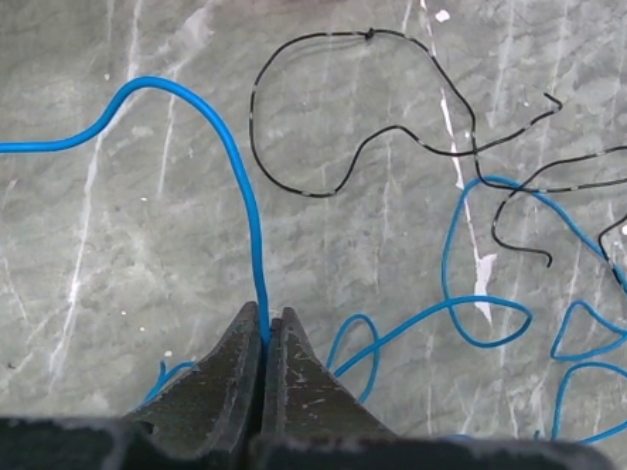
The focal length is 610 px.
The camera is separated from the spot at [385, 363] by 28 centimeters.
The camera is separated from the spot at [368, 364] by 28 centimeters.
The camera is separated from the spot at [200, 300] by 27 centimeters.
The camera is separated from the spot at [213, 265] by 27 centimeters.
The camera is separated from the spot at [186, 10] by 28 centimeters.
The camera is separated from the spot at [350, 414] by 8 centimeters.
From the viewpoint of this photo, the spot at [432, 47] is 30 centimeters away.
